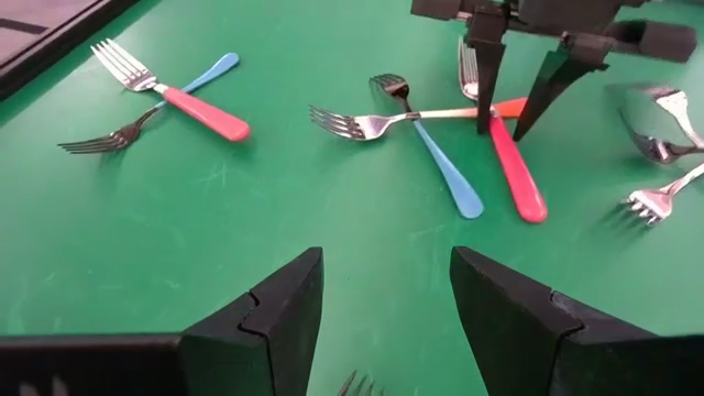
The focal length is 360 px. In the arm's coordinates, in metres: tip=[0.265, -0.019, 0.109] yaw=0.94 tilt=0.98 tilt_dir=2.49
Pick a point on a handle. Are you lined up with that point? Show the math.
Handle: at (531, 207)
Spot straight below the gripper: (367, 354)
Offset right in the image ≈ 0.118 m
Offset up in the image ≈ 0.095 m
Image right, in the arm's axes = (cos(yaw), sin(yaw)) = (cos(0.94), sin(0.94)) = (0.590, 0.808)
Image up, in the arm's axes = (-sin(yaw), cos(yaw)) = (-0.808, 0.590)
Move = offset right * image right + offset up * image up = 0.118 * (0.590, 0.808) + 0.095 * (-0.808, 0.590) = (-0.007, 0.151) m
New position = tip + move = (0.265, -0.019) + (-0.007, 0.151) = (0.258, 0.132) m
Distance to move = sqrt((-0.007)^2 + 0.151^2) = 0.151 m
Lined up (within 0.02 m)? 0.151 >= 0.02, so no
